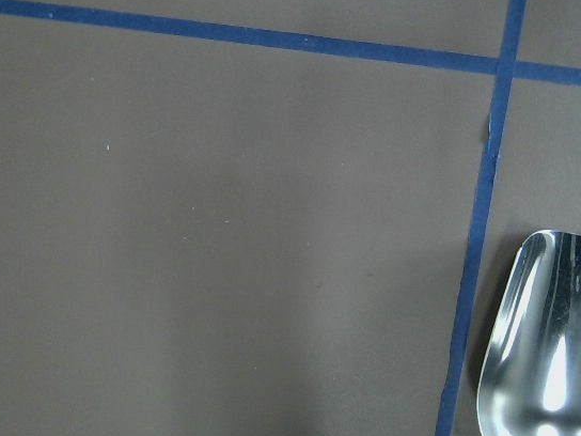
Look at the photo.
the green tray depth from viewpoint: Not visible.
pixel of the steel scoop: (564, 364)
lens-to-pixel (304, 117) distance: 31.0 cm.
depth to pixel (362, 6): 30.2 cm.
